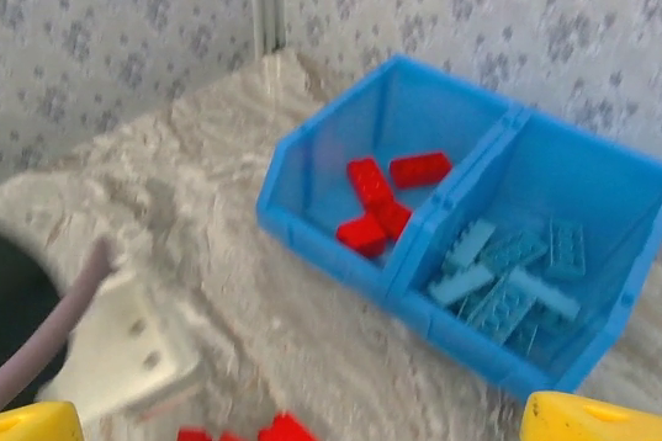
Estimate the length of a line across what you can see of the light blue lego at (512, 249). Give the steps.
Physical size ≈ 3.2 cm
Edges: (506, 237), (520, 265)
Size in pixels = √((520 − 506)² + (265 − 237)²) = 31 px
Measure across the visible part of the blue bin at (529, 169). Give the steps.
Physical size ≈ 30.3 cm
Edges: (280, 144), (635, 300)
Size in pixels = √((635 − 280)² + (300 − 144)²) = 388 px
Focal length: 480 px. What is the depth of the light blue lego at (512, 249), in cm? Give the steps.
Distance from the camera = focal length × physical size ÷ size in pixels = 480 × 3.2 ÷ 31 = 49.5 cm
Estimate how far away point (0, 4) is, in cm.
50.9
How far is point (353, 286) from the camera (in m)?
0.441
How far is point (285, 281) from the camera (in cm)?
47.7
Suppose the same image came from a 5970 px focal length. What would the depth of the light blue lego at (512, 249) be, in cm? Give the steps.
Distance from the camera = focal length × physical size ÷ size in pixels = 5970 × 3.2 ÷ 31 = 616.3 cm
